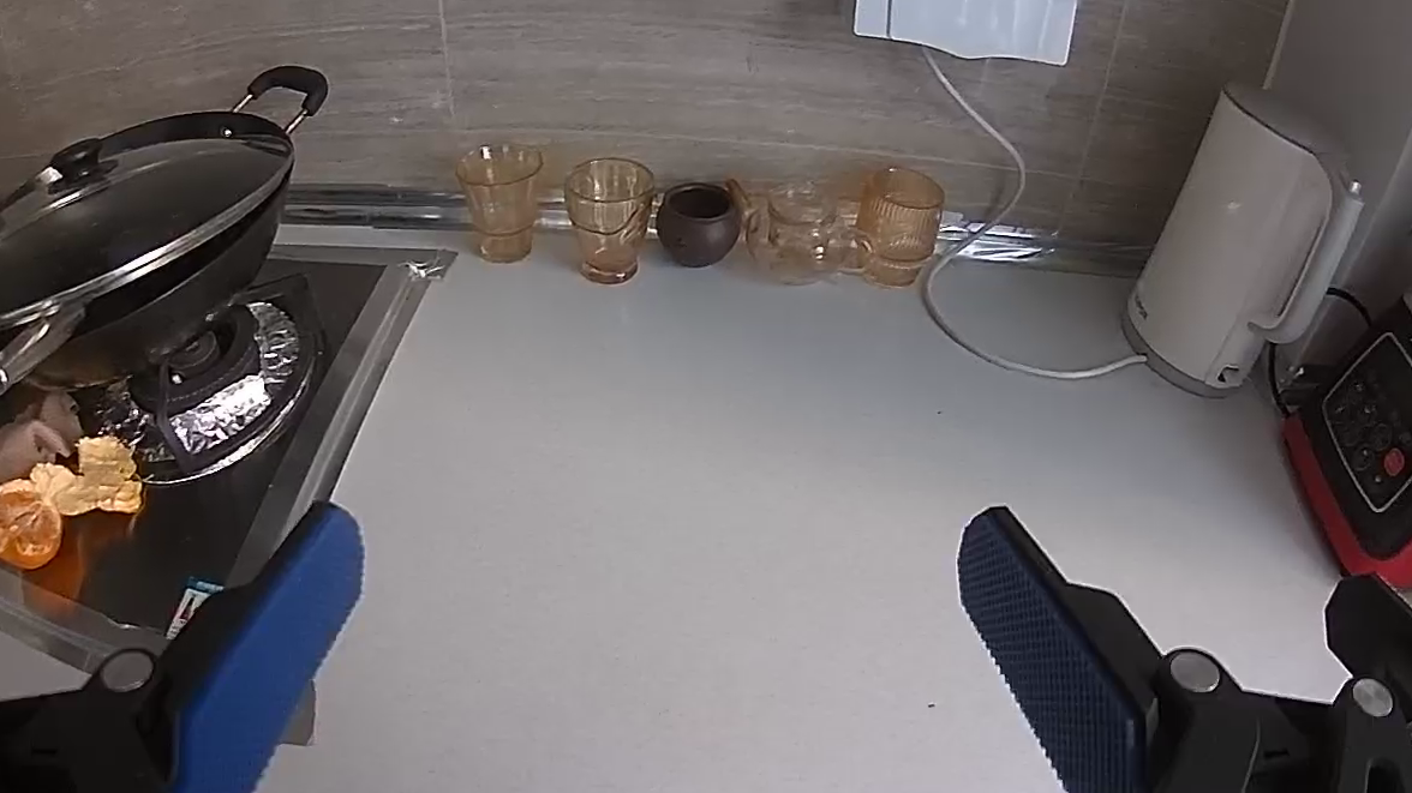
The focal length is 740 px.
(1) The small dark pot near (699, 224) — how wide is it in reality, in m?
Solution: 0.074 m
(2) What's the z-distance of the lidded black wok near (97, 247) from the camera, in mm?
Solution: 349 mm
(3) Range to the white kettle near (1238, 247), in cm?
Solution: 46.5 cm
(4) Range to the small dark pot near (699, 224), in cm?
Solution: 61.8 cm
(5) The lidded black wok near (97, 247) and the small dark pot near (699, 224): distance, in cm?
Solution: 45.9 cm
